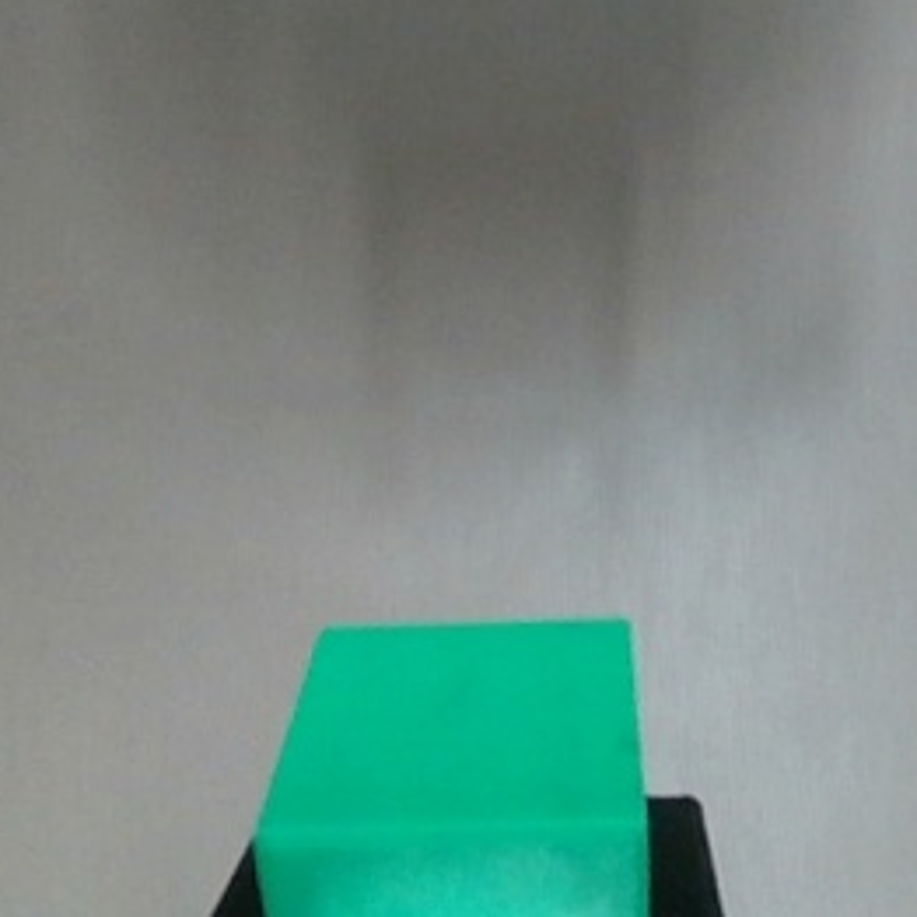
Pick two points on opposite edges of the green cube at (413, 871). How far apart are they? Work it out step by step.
Real size ~ 3.6 cm
Opposite edges: (260, 875), (645, 865)
Size in the image = sqrt((645 - 260)**2 + (875 - 865)**2) = 385 px
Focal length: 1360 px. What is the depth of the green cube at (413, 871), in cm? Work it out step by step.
Distance = focal length * real size / size in the image = 1360 * 3.6 / 385 = 12.7 cm
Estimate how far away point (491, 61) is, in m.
0.253
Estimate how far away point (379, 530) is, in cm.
27.1
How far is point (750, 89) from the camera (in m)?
0.252
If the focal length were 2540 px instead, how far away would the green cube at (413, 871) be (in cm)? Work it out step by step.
Distance = focal length * real size / size in the image = 2540 * 3.6 / 385 = 23.8 cm
